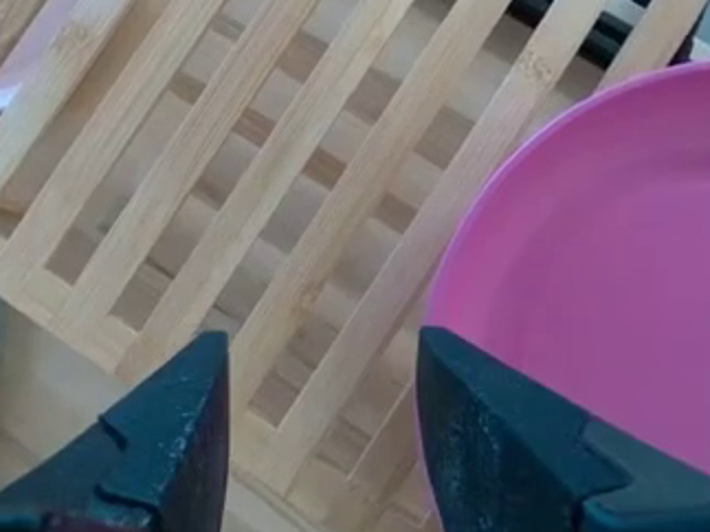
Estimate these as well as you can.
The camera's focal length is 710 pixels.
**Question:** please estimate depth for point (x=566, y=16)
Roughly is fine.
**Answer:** 24 cm.

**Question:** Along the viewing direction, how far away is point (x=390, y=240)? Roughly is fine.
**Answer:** 23 cm.

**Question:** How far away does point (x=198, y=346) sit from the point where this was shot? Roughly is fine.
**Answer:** 10 cm.

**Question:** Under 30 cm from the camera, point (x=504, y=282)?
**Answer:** Yes.

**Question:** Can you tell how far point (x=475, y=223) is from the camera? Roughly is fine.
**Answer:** 20 cm.

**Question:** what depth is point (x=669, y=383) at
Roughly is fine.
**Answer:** 23 cm.

